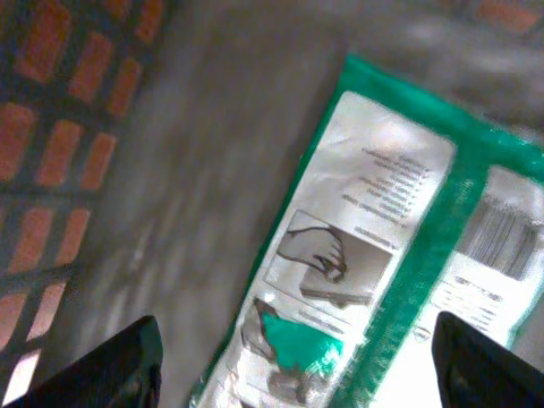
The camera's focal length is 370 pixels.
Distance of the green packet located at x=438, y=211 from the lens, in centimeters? 17.5
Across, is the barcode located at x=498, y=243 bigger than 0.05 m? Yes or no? No.
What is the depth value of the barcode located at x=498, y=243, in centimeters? 17.5
